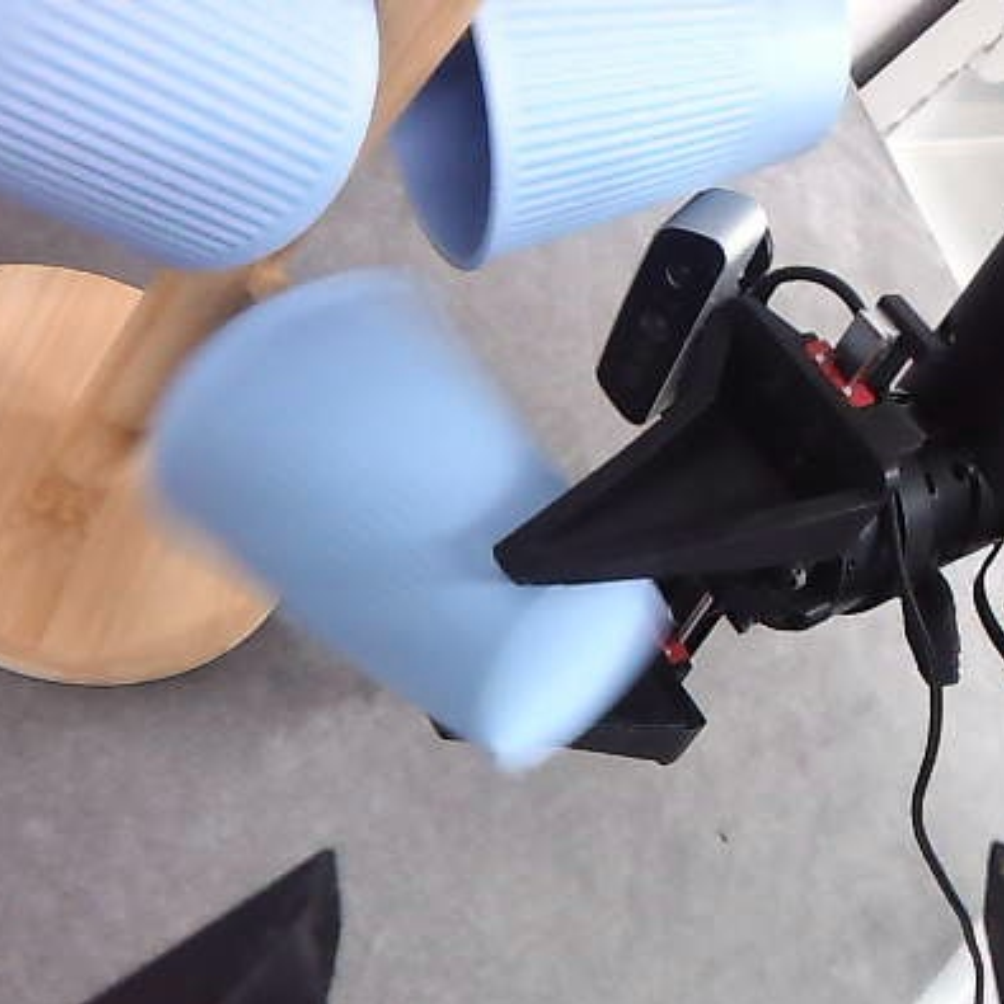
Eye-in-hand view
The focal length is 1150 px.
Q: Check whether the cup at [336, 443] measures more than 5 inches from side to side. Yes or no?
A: No.
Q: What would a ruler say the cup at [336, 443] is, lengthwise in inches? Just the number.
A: 4.7
